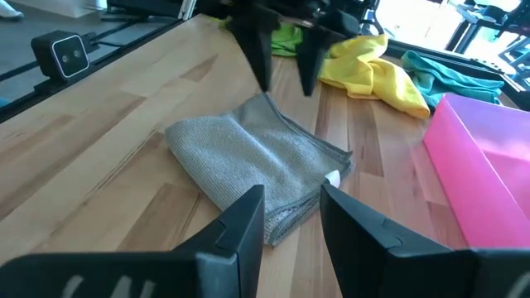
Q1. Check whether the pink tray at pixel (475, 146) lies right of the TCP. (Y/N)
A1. Y

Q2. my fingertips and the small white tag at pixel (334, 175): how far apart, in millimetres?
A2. 175 millimetres

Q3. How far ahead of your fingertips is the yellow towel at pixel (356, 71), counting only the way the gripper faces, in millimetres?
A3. 381 millimetres

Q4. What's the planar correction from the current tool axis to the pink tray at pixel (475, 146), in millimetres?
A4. right 200 millimetres; down 36 millimetres

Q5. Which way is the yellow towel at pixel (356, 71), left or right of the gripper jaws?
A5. right

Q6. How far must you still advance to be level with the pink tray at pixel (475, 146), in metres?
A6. 0.159 metres

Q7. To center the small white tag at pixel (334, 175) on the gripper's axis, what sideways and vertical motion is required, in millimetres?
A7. right 56 millimetres; down 65 millimetres

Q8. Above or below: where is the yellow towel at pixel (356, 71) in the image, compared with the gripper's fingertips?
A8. above

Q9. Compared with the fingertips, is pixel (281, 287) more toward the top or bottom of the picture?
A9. bottom

